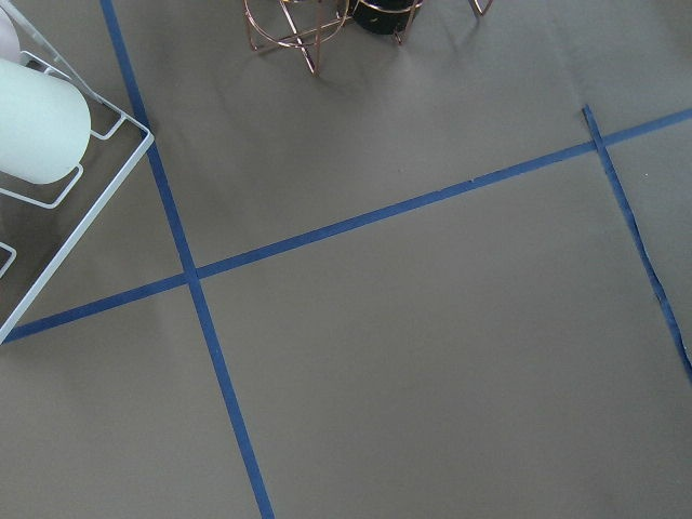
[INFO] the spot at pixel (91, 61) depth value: 45 centimetres
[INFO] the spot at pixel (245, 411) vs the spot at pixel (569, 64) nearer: The spot at pixel (245, 411)
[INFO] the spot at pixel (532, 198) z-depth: 47 centimetres
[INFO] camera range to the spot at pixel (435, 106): 47 centimetres
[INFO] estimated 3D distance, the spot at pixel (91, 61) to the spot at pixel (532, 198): 42 centimetres
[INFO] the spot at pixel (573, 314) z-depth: 46 centimetres
